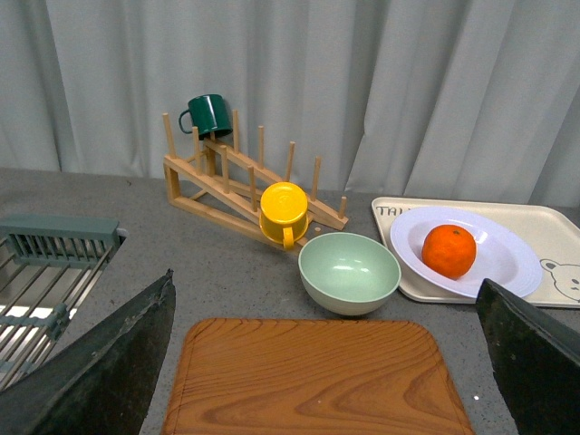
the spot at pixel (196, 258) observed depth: 0.562 m
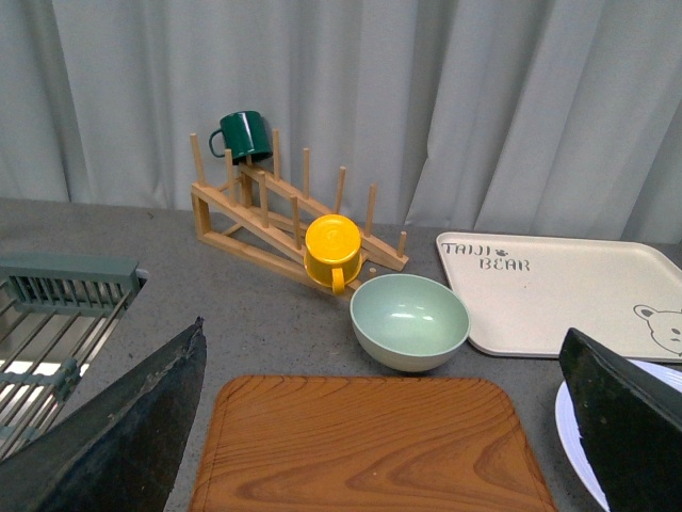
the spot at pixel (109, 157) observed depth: 0.715 m
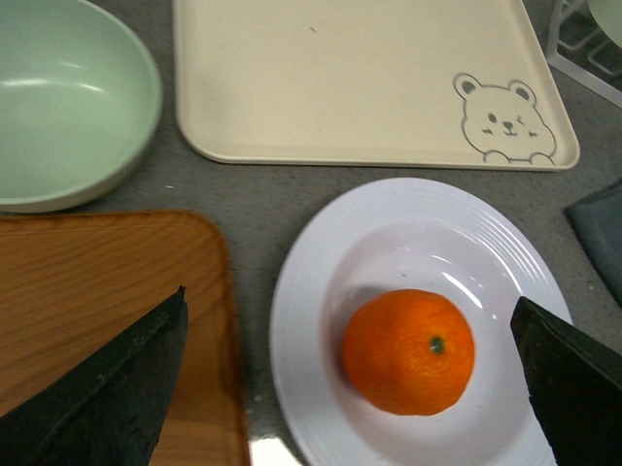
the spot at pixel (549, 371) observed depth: 0.085 m
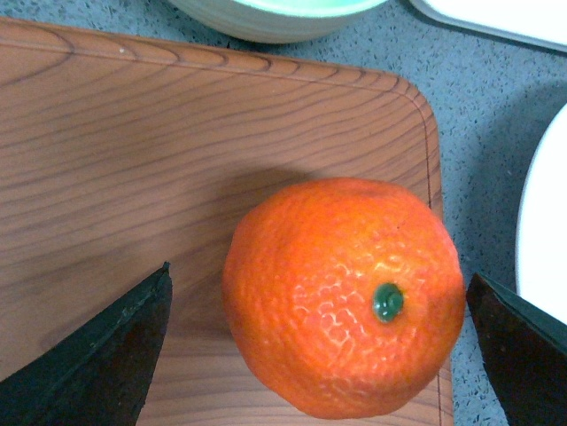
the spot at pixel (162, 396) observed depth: 0.130 m
